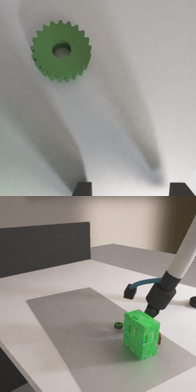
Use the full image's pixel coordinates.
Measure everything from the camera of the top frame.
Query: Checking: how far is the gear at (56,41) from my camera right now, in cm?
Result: 10.5 centimeters
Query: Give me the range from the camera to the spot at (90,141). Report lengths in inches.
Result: 4.5 inches
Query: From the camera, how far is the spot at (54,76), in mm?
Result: 110 millimeters
